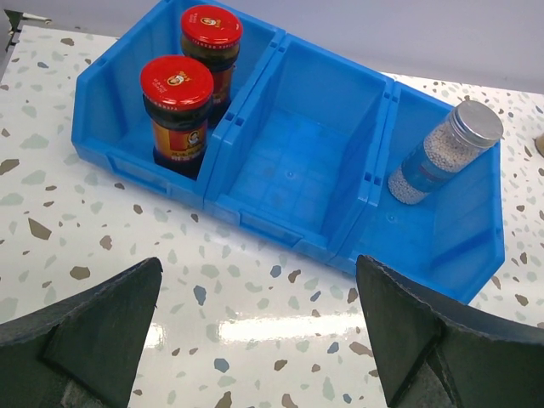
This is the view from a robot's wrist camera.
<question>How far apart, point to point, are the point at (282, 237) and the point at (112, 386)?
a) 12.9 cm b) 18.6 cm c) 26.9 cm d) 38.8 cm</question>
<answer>c</answer>
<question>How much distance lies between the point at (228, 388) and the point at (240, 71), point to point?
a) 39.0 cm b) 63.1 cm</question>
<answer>a</answer>
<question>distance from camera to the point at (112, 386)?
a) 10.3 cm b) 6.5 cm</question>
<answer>a</answer>
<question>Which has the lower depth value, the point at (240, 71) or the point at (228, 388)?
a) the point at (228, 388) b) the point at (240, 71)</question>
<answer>a</answer>
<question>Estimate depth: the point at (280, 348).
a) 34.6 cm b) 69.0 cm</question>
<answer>a</answer>
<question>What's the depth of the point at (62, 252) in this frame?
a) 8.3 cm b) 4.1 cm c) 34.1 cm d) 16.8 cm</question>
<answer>c</answer>
